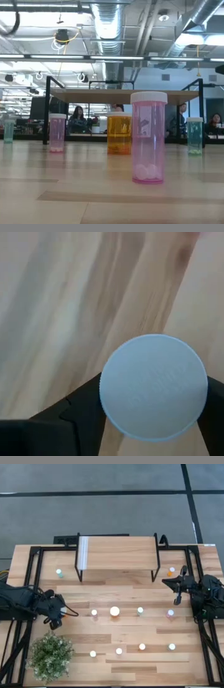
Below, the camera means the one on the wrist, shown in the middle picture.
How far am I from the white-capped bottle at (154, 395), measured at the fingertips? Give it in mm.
27
